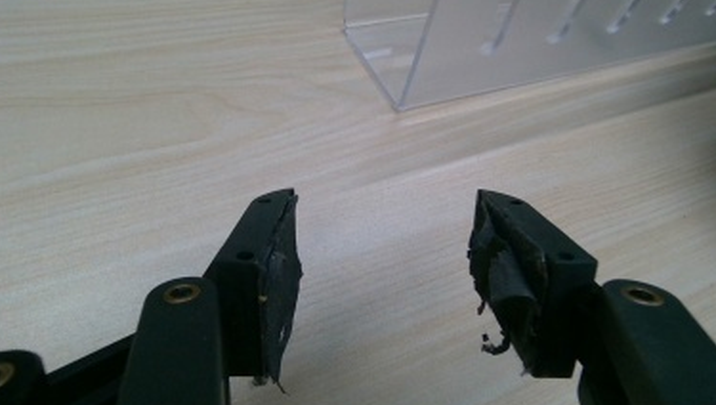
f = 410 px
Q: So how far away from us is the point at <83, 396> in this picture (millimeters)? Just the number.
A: 62
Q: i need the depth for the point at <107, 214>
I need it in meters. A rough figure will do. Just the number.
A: 0.14
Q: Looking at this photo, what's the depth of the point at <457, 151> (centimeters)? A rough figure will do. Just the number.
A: 19
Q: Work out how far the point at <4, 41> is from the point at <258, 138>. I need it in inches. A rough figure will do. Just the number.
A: 5
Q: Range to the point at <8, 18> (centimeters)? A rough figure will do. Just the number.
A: 19
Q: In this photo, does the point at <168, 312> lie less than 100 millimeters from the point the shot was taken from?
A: yep
